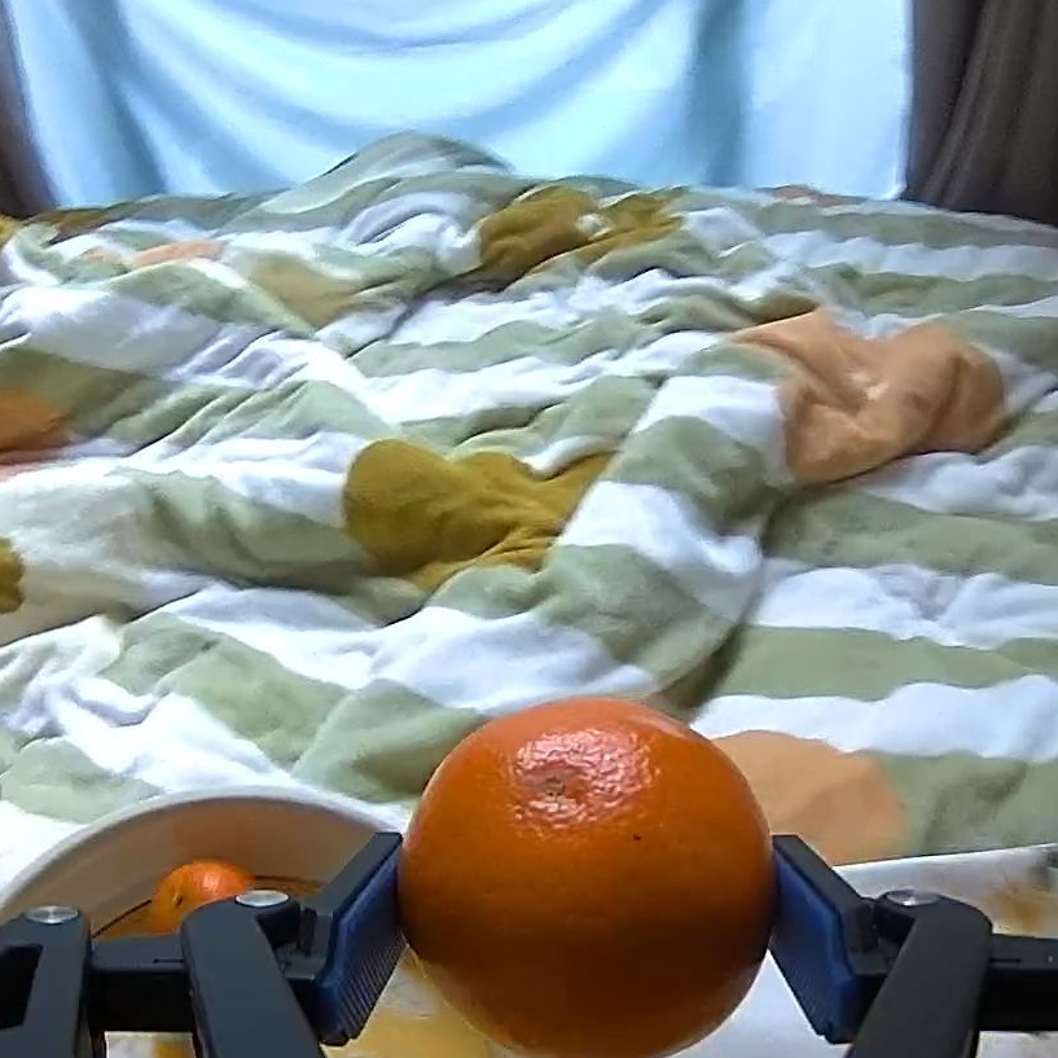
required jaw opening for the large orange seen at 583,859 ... 0.05 metres
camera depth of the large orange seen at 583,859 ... 0.11 metres
